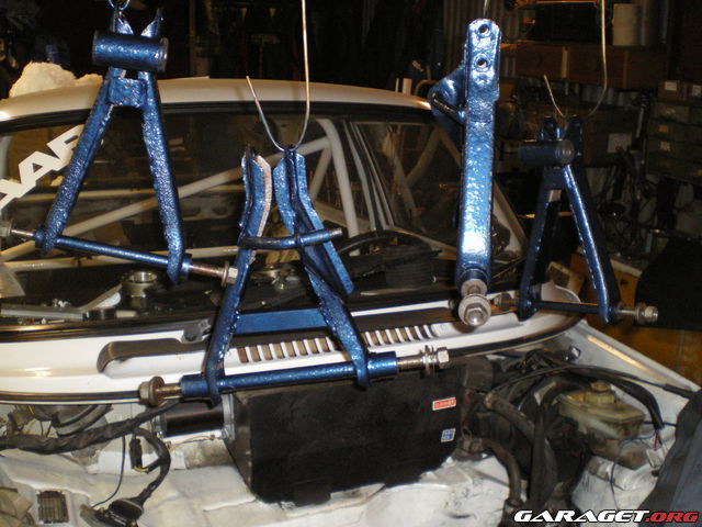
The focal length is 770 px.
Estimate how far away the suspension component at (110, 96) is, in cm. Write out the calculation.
Edges: (124, 0), (68, 244)
Actual size ≈ 29.3 cm
Size in the image = √((124 − 68)² + (244 − 0)²) = 250 px
Distance = focal length × actual size / size in the image = 770 × 29.3 / 250 = 90.2 cm
